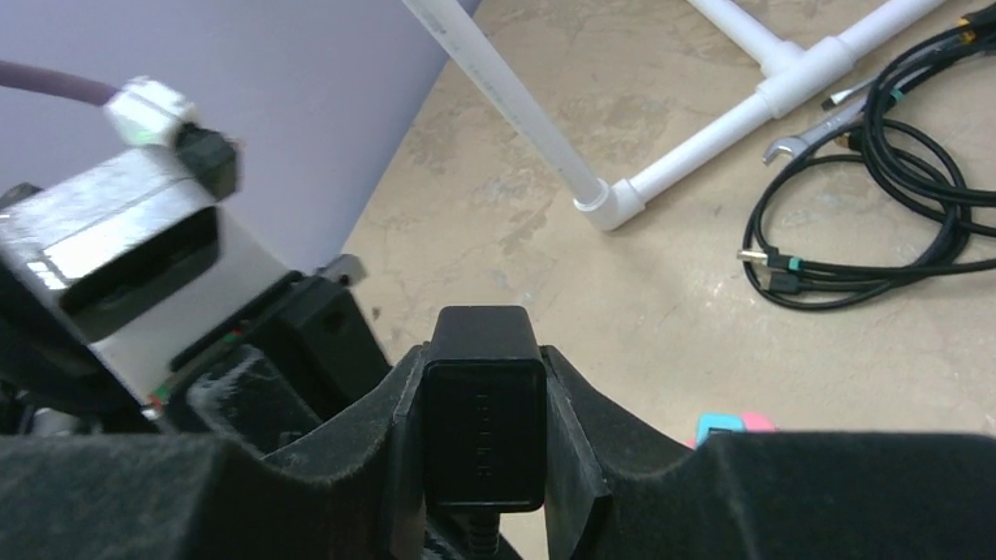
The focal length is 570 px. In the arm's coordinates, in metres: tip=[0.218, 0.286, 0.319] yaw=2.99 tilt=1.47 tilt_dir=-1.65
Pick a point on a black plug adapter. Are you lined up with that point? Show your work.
Black plug adapter: pixel (484, 400)
Where the gripper would land, going straight down: (486, 355)
Error right in the picture ≈ 0.013 m
Error up in the picture ≈ -0.021 m
Picture right, in the arm's axes = (cos(yaw), sin(yaw)) = (cos(2.99), sin(2.99)) = (-0.989, 0.151)
Picture up, in the arm's axes = (-sin(yaw), cos(yaw)) = (-0.151, -0.989)
Move = error right × picture right + error up × picture up = 0.013 × (-0.989, 0.151) + (-0.021) × (-0.151, -0.989) = (-0.010, 0.023) m
Goal = tip + move = (0.218, 0.286) + (-0.010, 0.023) = (0.208, 0.309) m
Length of the move = √((-0.010)² + 0.023²) = 0.025 m
Lined up (within 0.02 m)? 0.025 ≥ 0.02, so no
